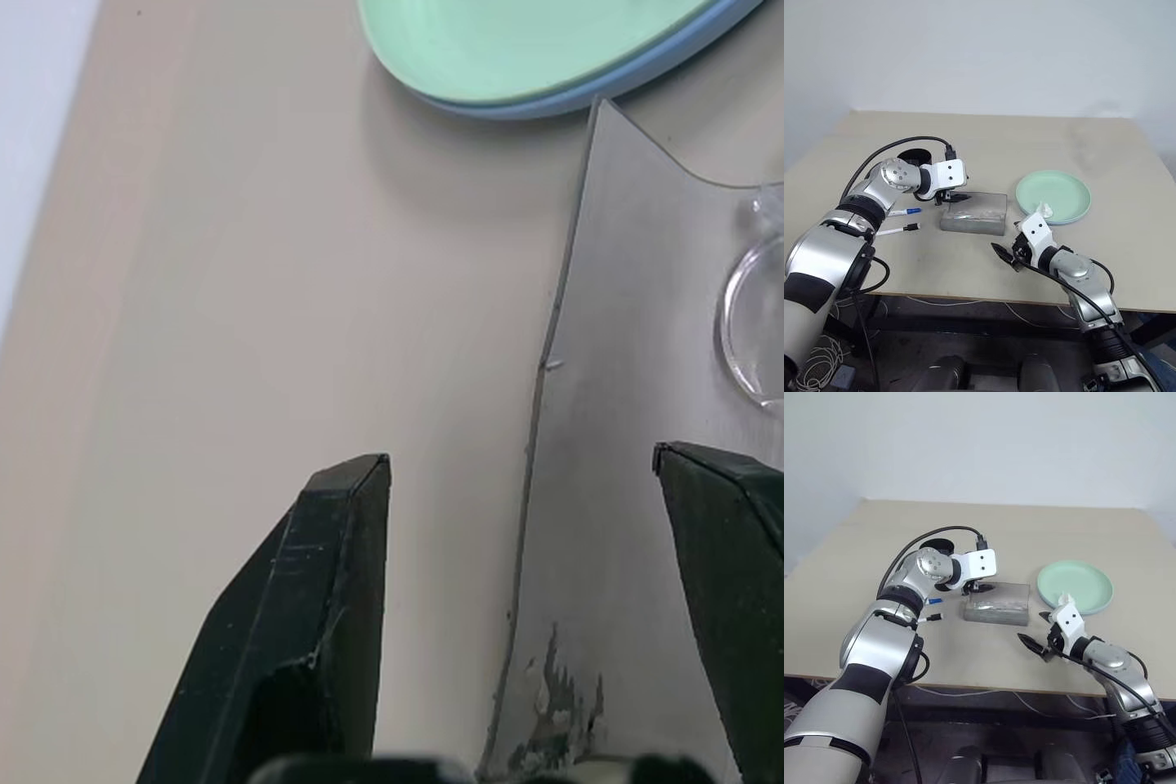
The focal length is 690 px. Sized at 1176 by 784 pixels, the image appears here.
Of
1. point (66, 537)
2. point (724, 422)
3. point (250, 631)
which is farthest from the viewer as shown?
point (66, 537)

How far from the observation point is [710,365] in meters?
0.162

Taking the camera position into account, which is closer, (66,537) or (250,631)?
(250,631)

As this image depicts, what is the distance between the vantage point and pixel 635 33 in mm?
187

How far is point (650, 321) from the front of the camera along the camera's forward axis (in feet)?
0.531

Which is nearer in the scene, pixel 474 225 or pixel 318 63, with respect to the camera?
pixel 474 225

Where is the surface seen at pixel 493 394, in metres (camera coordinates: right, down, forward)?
(0.030, 0.001, 0.202)

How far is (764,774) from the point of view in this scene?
2.61 inches

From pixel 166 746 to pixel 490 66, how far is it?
0.217 meters

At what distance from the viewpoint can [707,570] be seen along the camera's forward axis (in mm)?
83

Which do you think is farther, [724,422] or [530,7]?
[530,7]

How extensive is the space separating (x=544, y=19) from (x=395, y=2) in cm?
6.6

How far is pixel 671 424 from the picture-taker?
160 mm

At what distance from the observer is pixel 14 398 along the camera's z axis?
1.412ft

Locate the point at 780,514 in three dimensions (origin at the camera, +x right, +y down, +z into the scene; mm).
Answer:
(42, 13, 71)

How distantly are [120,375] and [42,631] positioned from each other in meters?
0.130

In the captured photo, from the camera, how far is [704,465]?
0.087m

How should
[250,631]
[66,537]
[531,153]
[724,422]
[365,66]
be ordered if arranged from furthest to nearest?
[66,537] → [365,66] → [531,153] → [724,422] → [250,631]

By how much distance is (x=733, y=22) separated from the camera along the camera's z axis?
174mm

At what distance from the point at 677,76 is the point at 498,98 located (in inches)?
2.02

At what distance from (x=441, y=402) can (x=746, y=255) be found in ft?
0.319

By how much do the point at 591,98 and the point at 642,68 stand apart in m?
0.016

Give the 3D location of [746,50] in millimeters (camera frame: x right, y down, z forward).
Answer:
(95, -92, 174)
